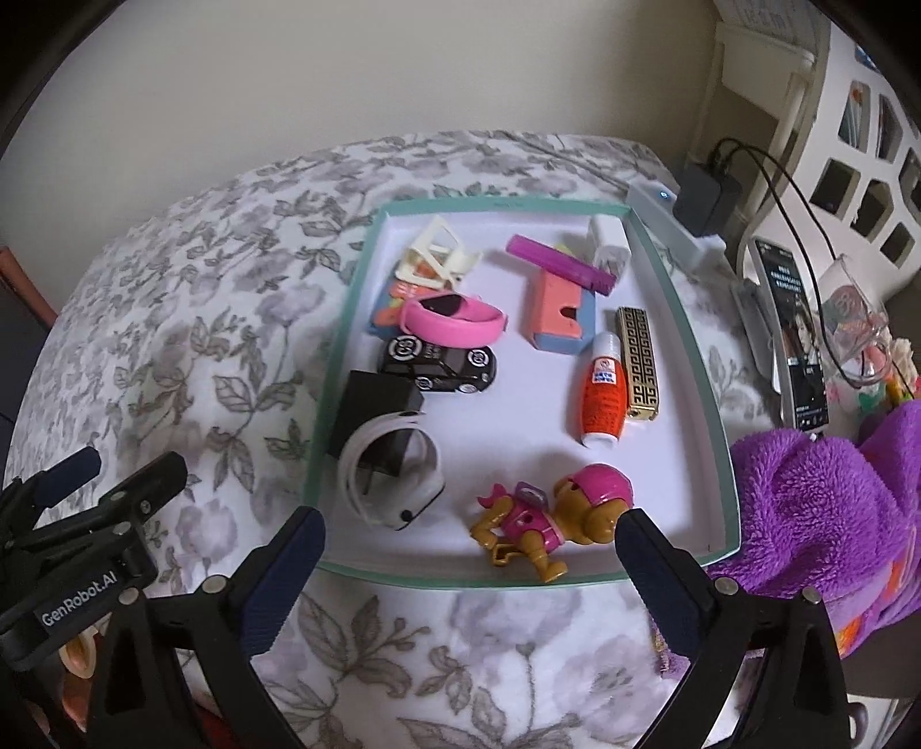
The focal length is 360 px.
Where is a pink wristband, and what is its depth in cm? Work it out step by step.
Pixel: (455, 320)
Endpoints: (402, 313), (504, 327)
Apparent size = √((504 − 402)² + (327 − 313)²) = 103 px
Real size ≈ 6.0 cm
Distance from the camera = focal length × real size ÷ apparent size = 360 × 6.0 ÷ 103 = 21.0 cm
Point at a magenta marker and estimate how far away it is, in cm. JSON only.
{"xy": [562, 261], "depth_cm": 22.0}
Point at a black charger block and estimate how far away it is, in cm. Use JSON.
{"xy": [392, 466], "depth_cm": 18.1}
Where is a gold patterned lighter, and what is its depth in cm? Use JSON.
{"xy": [638, 359], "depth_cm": 19.8}
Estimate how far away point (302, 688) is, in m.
0.14
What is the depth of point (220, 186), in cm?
42.5
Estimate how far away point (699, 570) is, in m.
0.07
